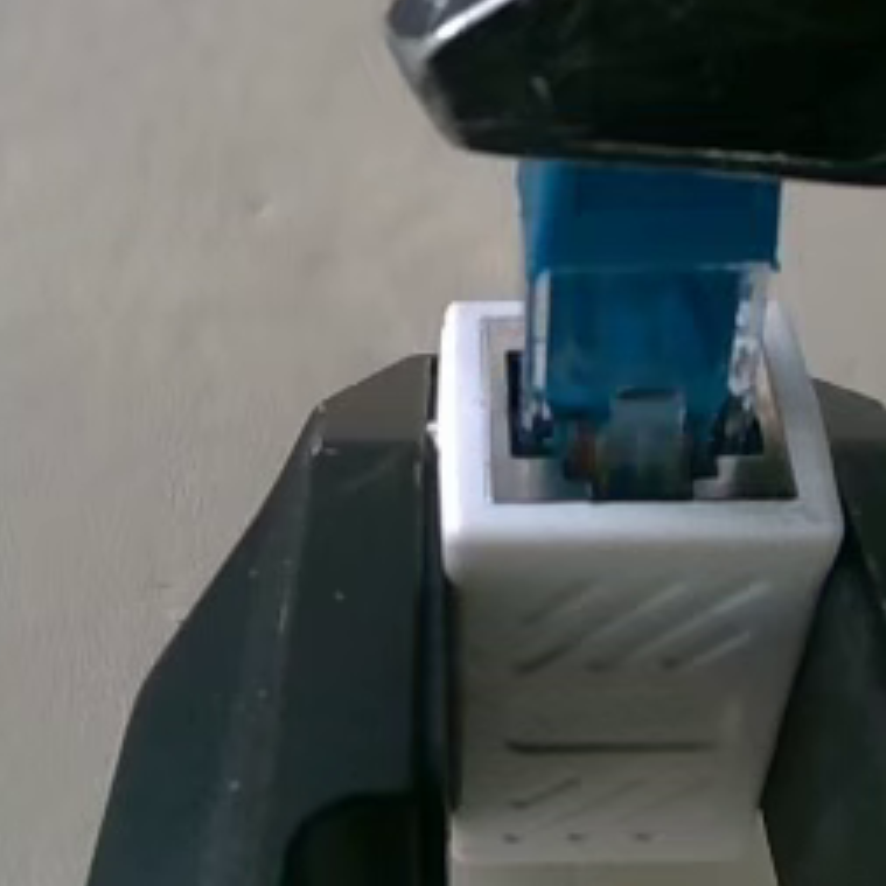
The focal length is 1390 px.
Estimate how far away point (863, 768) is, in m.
0.07
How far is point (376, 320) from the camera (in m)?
0.11
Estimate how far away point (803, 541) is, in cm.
7.0
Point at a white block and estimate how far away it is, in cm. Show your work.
Pixel: (628, 635)
Endpoints: (449, 584), (824, 575)
Size in pixels = sqrt((824 - 449)^2 + (584 - 575)^2) = 375 px
Actual size: about 1.9 cm
Depth = focal length * actual size / size in pixels = 1390 * 1.9 / 375 = 7.0 cm
